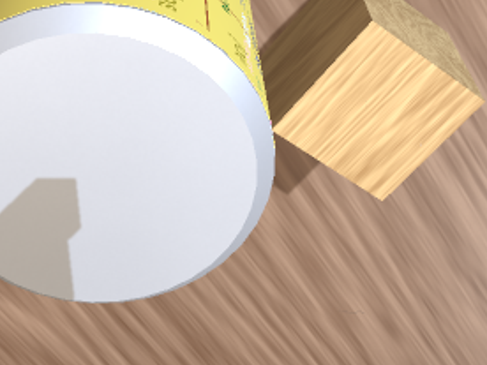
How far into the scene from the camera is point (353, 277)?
0.365m

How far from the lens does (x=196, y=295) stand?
365 mm

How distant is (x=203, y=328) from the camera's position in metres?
0.375

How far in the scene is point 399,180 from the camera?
11.37 inches

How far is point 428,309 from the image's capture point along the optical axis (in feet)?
1.235

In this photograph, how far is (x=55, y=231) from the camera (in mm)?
206

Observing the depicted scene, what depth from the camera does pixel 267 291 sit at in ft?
1.202

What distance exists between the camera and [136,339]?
14.80 inches
